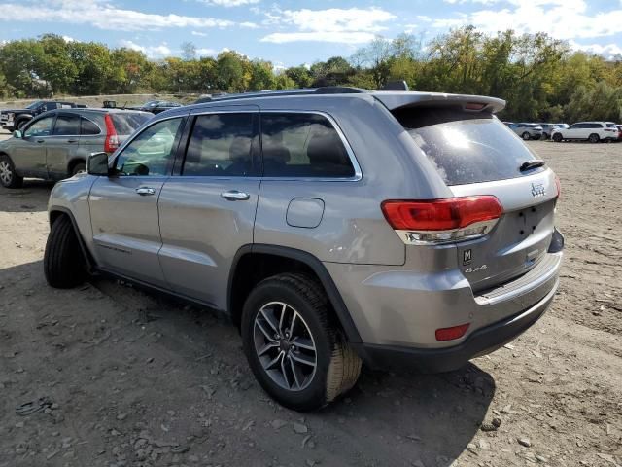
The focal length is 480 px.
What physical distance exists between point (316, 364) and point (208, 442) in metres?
0.73

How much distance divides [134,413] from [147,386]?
0.29 m

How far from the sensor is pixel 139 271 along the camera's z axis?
3.94 metres

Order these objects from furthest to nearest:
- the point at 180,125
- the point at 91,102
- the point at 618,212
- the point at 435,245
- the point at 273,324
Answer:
1. the point at 91,102
2. the point at 618,212
3. the point at 180,125
4. the point at 273,324
5. the point at 435,245

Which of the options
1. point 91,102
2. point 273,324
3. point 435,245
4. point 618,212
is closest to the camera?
point 435,245

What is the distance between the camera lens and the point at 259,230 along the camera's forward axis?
284cm

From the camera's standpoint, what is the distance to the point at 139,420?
284cm

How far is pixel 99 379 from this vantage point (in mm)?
3268

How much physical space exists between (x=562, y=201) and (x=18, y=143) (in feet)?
36.6

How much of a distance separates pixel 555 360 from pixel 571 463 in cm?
108

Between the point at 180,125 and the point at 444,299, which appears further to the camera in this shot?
the point at 180,125

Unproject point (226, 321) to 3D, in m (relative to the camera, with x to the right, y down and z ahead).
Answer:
(-0.58, 0.61, 3.33)

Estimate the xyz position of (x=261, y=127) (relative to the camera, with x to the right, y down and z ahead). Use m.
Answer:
(-0.32, -0.68, 3.10)

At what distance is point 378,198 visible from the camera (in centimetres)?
237

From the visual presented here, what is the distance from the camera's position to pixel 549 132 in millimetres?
42219

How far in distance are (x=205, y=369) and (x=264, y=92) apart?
1971mm

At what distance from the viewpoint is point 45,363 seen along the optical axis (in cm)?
347

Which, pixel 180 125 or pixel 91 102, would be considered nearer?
pixel 180 125

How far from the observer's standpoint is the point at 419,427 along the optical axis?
110 inches

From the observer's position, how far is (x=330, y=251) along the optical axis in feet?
8.22

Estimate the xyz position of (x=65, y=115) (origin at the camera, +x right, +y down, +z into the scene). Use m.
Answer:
(-4.81, -2.31, 9.41)

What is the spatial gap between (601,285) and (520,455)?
2958mm
